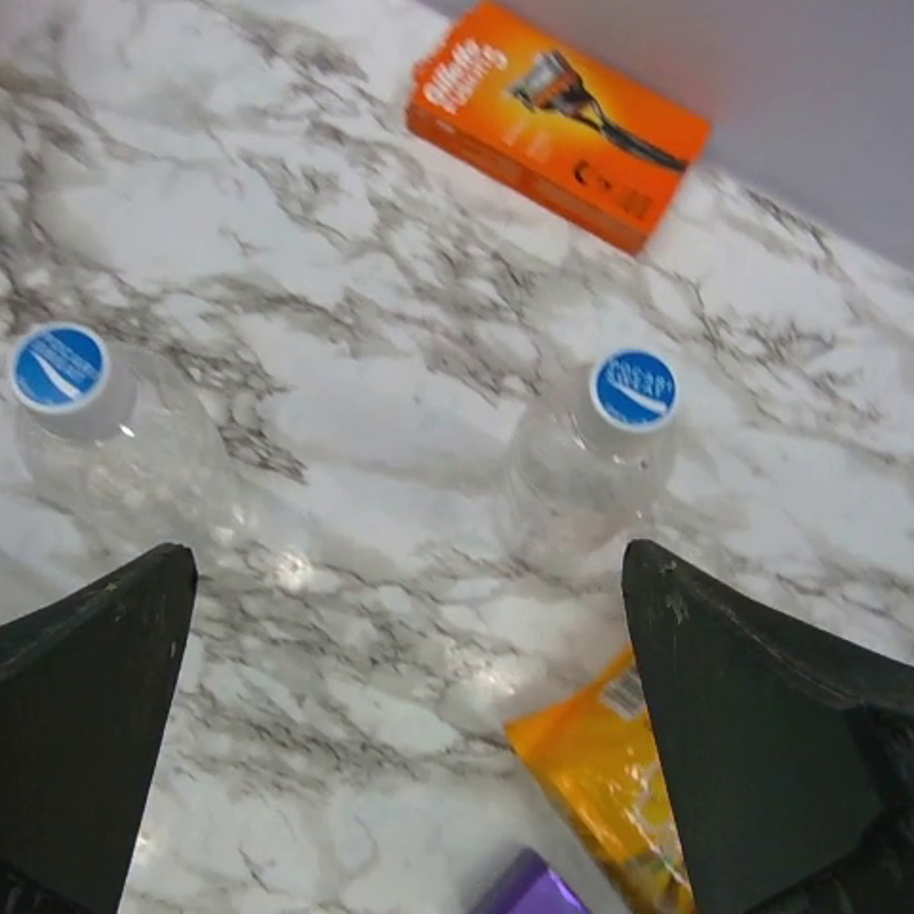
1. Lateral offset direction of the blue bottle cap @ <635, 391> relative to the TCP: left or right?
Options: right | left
right
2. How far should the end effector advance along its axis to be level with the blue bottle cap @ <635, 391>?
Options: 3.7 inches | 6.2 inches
3.7 inches
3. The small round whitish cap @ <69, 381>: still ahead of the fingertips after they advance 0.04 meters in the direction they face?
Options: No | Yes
Yes
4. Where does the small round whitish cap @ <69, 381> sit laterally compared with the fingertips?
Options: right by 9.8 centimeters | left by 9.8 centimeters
left by 9.8 centimeters
